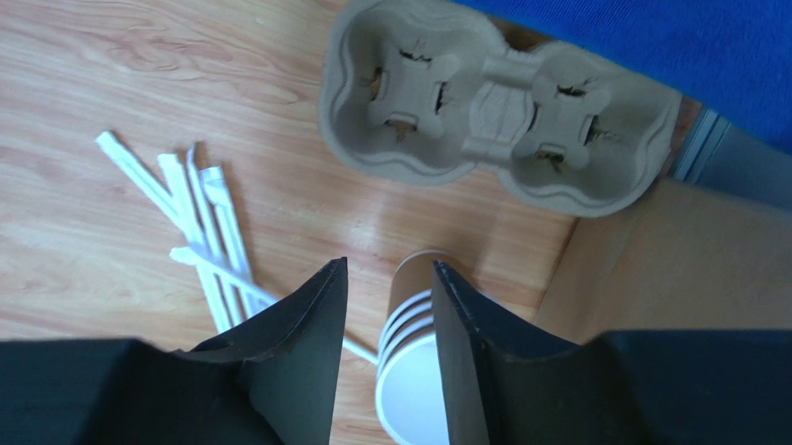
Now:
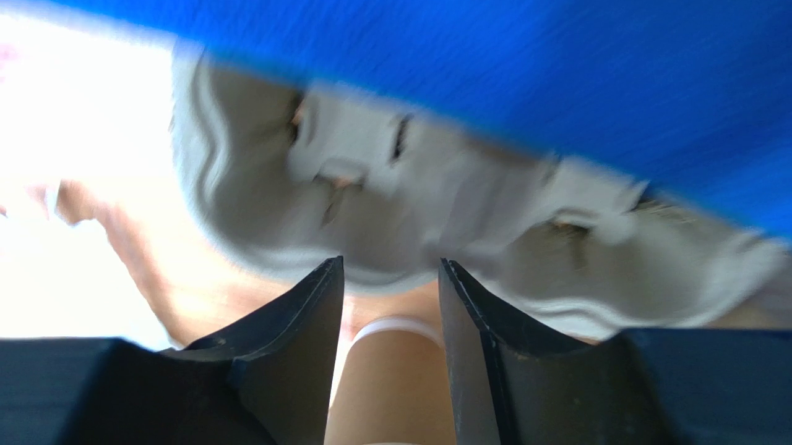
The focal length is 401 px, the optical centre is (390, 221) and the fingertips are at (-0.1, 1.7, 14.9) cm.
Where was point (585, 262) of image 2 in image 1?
[560, 171]
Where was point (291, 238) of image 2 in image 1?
[378, 148]
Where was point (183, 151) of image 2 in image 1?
[328, 80]
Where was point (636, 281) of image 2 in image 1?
[593, 180]
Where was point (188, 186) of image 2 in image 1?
[327, 104]
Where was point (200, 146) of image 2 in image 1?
[338, 79]
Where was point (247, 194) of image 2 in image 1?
[352, 120]
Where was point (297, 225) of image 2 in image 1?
[381, 142]
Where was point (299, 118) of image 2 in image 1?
[378, 83]
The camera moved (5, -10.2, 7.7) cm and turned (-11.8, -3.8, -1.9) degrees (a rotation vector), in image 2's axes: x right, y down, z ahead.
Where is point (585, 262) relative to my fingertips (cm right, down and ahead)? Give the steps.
Match in image 1: (560, 171)
Lens distortion: small
Corrected for the turn = (560, 171) rotated by (11.8, 3.8, 1.9) degrees = (605, 87)
Shift in y = 87 - 262 = -175 px
Pixels from centre = 87 - 221 = -134 px
Depth = (focal length * move down - pixels from centre * move ahead) / shift = (401 * (-10.2) - (-134) * 7.7) / (-175) = (-4090.2 - (-1031.8)) / (-175) = -3058.4 / (-175) = 17.5 cm
Right of the camera = (x - centre x) * depth / focal length = (585 - 390) * 17.5 / 401 = 8.5 cm
Down from the camera = (y - centre y) * depth / focal length = (262 - 221) * 17.5 / 401 = 1.8 cm
Offset = (right, down, depth) - fingertips = (8.5, 1.8, 17.5) - (-0.1, 1.7, 14.9) = (8.6, 0.1, 2.6) cm
Between the fingers? no
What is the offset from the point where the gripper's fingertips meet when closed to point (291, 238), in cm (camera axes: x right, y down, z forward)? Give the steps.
Match in image 1: (378, 148)
Lens distortion: small
Corrected for the turn = (378, 148) rotated by (11.8, 3.8, 1.9) degrees = (409, 58)
Shift in y = 58 - 238 = -180 px
Pixels from centre = 58 - 221 = -163 px
Depth = (focal length * move down - pixels from centre * move ahead) / shift = (401 * (-10.2) - (-163) * 7.7) / (-180) = (-4090.2 - (-1255.1)) / (-180) = -2835.1 / (-180) = 15.8 cm
Right of the camera = (x - centre x) * depth / focal length = (291 - 390) * 15.8 / 401 = -3.9 cm
Down from the camera = (y - centre y) * depth / focal length = (238 - 221) * 15.8 / 401 = 0.7 cm
Offset = (right, down, depth) - fingertips = (-3.9, 0.7, 15.8) - (-0.1, 1.7, 14.9) = (-3.8, -1.0, 0.9) cm
Between the fingers? maybe
